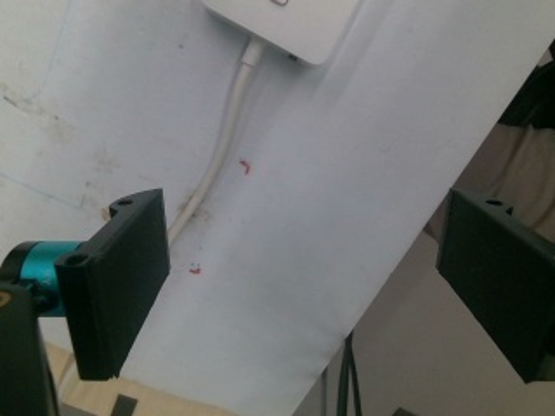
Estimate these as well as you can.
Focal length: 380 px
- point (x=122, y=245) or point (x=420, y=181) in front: point (x=122, y=245)
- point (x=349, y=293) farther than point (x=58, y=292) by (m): 0.24
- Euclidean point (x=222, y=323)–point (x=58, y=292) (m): 0.26
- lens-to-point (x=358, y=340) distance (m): 1.14
